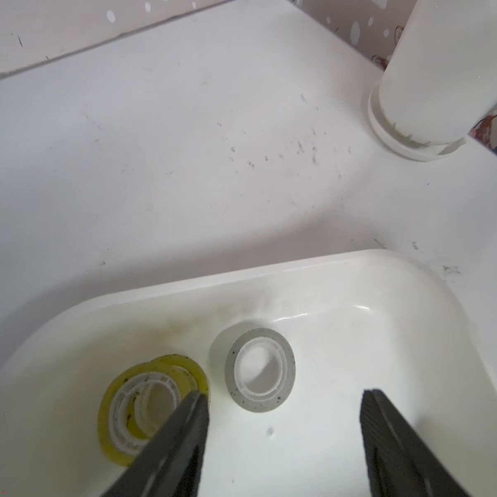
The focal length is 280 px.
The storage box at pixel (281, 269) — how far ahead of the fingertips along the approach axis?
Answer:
roughly 7.7 cm
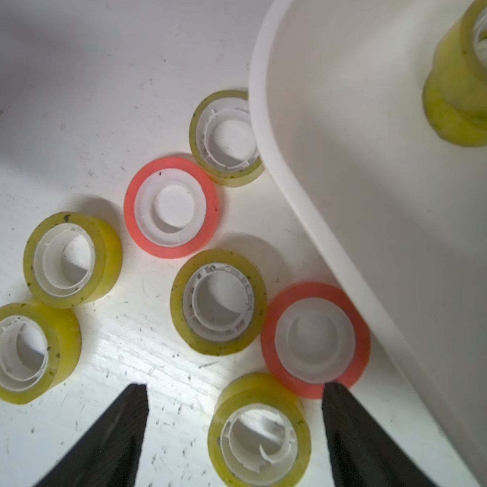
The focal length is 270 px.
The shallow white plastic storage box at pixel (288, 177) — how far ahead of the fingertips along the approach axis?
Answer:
roughly 2.0 cm
